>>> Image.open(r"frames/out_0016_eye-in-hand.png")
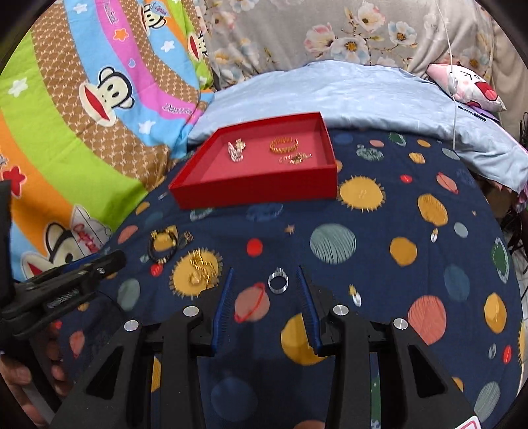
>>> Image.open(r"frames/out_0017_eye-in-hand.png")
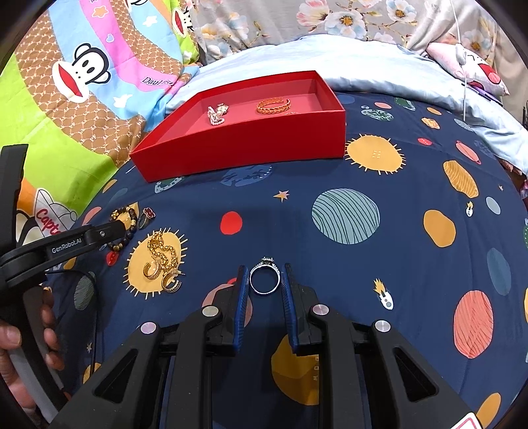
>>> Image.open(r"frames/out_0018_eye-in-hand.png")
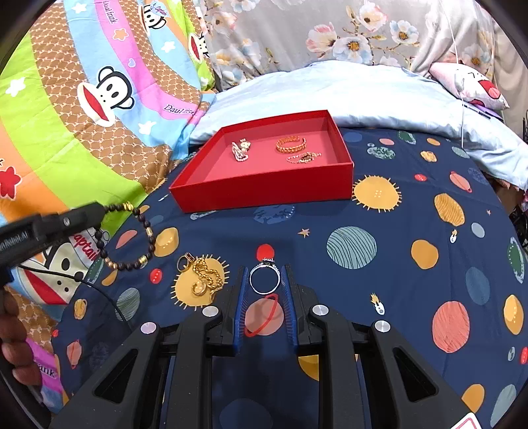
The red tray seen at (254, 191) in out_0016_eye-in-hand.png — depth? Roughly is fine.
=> 265 mm.
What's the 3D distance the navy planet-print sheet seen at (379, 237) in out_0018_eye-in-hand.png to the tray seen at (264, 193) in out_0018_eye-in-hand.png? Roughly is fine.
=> 141 mm.
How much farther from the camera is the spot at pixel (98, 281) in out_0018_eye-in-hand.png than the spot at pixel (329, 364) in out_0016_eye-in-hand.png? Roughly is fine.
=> 103 mm.
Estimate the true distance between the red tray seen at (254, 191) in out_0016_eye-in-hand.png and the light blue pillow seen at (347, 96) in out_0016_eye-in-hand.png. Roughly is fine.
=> 481 mm.
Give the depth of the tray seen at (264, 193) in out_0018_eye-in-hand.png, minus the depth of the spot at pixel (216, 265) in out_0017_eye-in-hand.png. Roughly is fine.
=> 105 mm.
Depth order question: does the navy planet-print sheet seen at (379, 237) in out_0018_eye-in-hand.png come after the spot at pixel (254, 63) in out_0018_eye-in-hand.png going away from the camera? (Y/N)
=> N.
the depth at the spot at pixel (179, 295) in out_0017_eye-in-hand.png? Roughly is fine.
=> 131 mm.
